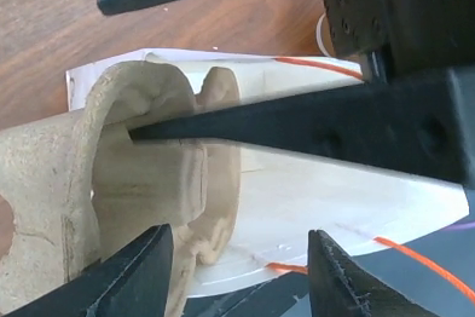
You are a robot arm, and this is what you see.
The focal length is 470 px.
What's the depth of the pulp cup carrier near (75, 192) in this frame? 12.3 centimeters
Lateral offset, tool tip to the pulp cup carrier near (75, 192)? left by 4.1 centimeters
